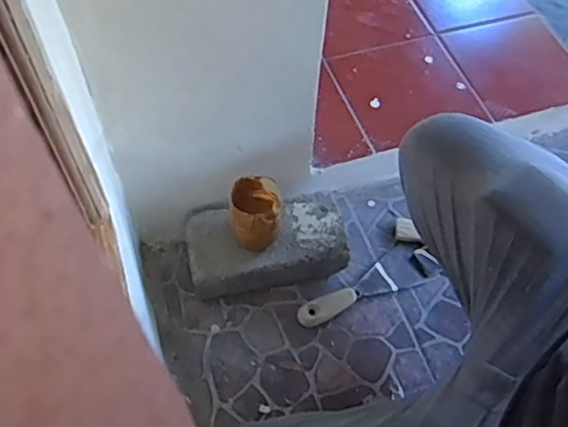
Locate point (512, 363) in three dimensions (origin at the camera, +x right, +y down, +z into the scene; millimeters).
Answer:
(194, 127, 509)

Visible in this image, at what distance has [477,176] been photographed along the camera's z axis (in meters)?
0.605

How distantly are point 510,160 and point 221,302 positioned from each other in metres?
0.400

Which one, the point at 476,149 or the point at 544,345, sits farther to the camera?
the point at 476,149

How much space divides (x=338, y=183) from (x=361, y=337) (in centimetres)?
24.0

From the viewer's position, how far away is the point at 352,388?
73.9cm

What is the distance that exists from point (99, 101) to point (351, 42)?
51.7 centimetres

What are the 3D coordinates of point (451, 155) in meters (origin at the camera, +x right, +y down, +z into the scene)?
(0.180, -0.062, 0.644)

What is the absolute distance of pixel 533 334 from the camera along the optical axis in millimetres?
514

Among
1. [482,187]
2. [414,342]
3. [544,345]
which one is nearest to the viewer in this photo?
[544,345]

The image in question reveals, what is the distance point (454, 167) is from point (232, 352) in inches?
13.94

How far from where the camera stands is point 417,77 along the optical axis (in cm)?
94.1

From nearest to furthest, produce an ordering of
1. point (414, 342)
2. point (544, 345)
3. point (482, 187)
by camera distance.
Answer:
point (544, 345) → point (482, 187) → point (414, 342)

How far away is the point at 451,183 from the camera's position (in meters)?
0.628

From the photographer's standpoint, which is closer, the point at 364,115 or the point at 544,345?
the point at 544,345

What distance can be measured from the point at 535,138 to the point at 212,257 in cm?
56.3

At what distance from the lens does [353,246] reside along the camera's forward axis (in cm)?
85.1

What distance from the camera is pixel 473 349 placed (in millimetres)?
532

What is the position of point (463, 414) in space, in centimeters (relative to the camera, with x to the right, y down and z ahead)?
(14.9, 16.7, 49.8)

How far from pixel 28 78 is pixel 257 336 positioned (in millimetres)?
497

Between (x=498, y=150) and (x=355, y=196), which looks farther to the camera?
(x=355, y=196)

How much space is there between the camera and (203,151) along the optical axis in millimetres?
720

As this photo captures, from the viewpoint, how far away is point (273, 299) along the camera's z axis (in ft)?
2.619
